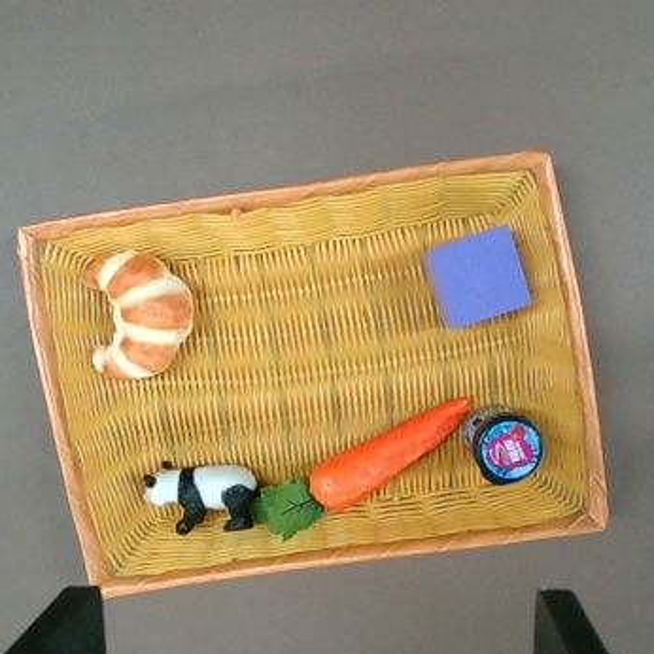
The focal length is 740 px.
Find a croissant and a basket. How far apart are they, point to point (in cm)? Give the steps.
Croissant: pixel (152, 299), depth ≈ 54.8 cm
Basket: pixel (318, 346), depth ≈ 59.5 cm
Gap in the image plane ≈ 12.6 cm
Depth gap = 59.5 − 54.8 = 4.7 cm
Distance = √(gap in the image plane² + depth gap²) = √(12.6² + 4.7²) = 13.4 cm
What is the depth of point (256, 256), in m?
0.592
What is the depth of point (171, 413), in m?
0.599
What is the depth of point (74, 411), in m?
0.557
